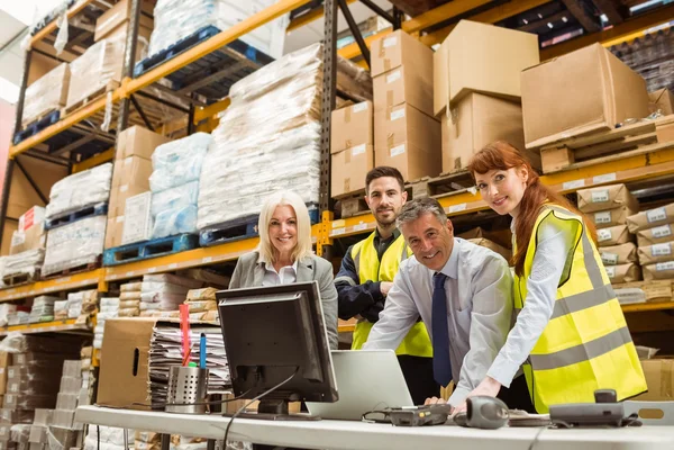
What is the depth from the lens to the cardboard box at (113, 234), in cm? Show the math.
Edges: (115, 216), (112, 247)
True size across the view ≈ 29.7 cm
Size in pixels = sqrt((115 - 112)^2 + (247 - 216)^2) = 31 px
Focal length ≈ 580 px
Distance from the camera = focal length * true size / size in pixels = 580 * 29.7 / 31 = 555.7 cm
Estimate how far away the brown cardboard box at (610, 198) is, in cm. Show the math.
Edges: (577, 203), (636, 199)
True size across the view ≈ 29.3 cm
Size in pixels = sqrt((636 - 577)^2 + (203 - 199)^2) = 59 px
Distance from the camera = focal length * true size / size in pixels = 580 * 29.3 / 59 = 288.0 cm
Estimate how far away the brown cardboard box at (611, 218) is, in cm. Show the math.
Edges: (592, 220), (634, 211)
True size across the view ≈ 21.3 cm
Size in pixels = sqrt((634 - 592)^2 + (220 - 211)^2) = 43 px
Distance from the camera = focal length * true size / size in pixels = 580 * 21.3 / 43 = 287.3 cm
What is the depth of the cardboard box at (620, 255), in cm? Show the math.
Edges: (601, 257), (636, 250)
True size across the view ≈ 17.3 cm
Size in pixels = sqrt((636 - 601)^2 + (257 - 250)^2) = 36 px
Distance from the camera = focal length * true size / size in pixels = 580 * 17.3 / 36 = 278.7 cm
